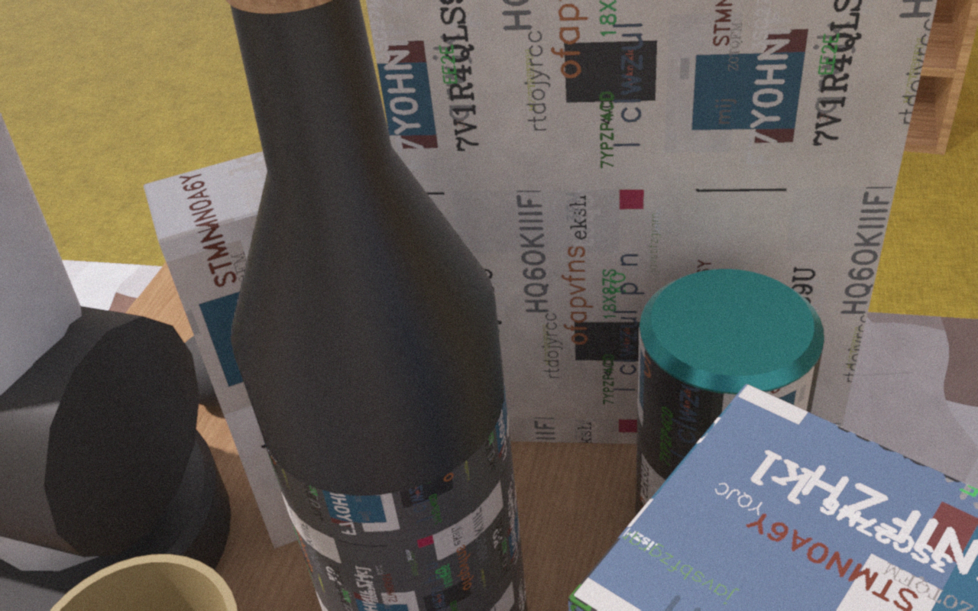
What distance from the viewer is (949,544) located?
0.641 ft

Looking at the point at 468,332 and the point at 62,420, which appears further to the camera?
the point at 62,420

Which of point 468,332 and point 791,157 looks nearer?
point 468,332

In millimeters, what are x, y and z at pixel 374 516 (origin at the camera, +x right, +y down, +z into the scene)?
(-33, 61, 290)

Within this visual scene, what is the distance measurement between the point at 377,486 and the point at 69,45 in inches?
91.35

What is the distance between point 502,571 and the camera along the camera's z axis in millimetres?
339

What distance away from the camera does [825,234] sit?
391 millimetres

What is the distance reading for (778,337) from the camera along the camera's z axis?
0.357 metres

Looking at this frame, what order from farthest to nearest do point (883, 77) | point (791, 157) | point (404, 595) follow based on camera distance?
point (791, 157)
point (883, 77)
point (404, 595)

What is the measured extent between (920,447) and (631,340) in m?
0.152

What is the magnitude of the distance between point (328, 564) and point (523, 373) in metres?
0.164

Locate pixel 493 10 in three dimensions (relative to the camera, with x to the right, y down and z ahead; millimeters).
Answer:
(2, -101, 343)

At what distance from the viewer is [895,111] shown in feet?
1.158

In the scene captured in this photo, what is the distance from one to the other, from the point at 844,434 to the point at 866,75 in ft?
0.572

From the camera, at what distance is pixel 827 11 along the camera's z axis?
0.331 meters

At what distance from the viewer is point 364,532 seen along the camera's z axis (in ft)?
0.970

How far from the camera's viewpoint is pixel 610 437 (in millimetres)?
481

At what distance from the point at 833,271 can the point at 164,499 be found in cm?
28.9

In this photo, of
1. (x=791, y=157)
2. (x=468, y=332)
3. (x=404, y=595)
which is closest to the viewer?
(x=468, y=332)

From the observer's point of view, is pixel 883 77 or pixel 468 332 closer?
pixel 468 332

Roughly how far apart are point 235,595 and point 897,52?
341mm

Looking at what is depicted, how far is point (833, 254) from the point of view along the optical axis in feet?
1.302

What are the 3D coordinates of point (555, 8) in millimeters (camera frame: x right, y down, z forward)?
(23, -101, 340)
